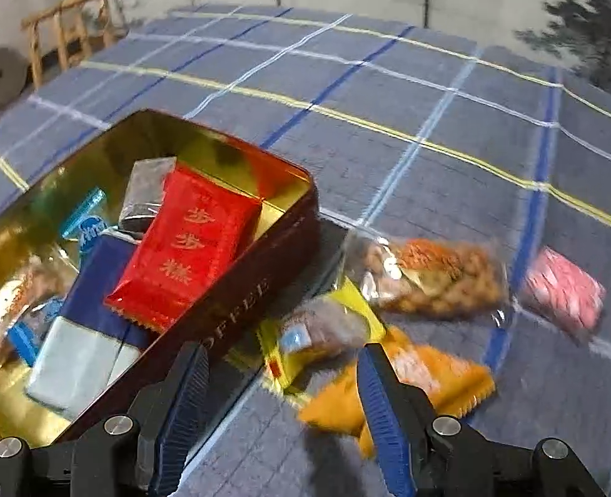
Q: Depth of pixel [576, 310] from the viewer, in cm? Return JSON.
A: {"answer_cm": 16.9}
Q: Which object, pixel [313, 119] or pixel [306, 332], has more distance to the camera? Return JSON.
A: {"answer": "pixel [313, 119]"}
Q: Which sits further from the lens, pixel [440, 86] or pixel [129, 450]? Return JSON.
A: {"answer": "pixel [440, 86]"}
